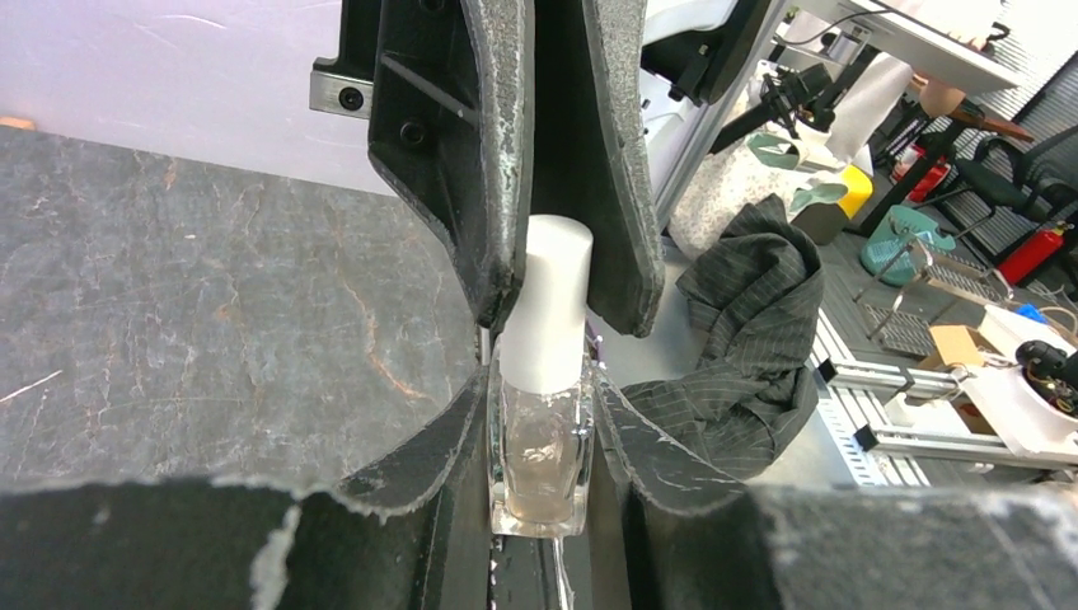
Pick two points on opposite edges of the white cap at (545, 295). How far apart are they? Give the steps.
Actual span ≈ 3.3 cm
Endpoints: (537, 393), (552, 215)
Span in pixels = sqrt((552 - 537)^2 + (393 - 215)^2) = 179 px
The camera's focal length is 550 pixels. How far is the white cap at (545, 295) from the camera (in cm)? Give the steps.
Depth = focal length * actual span / span in pixels = 550 * 3.3 / 179 = 10.1 cm
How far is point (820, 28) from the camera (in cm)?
88.6
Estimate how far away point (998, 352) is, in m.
2.119
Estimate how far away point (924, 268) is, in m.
2.318
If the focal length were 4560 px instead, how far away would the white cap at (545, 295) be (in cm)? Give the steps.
Depth = focal length * actual span / span in pixels = 4560 * 3.3 / 179 = 84.1 cm
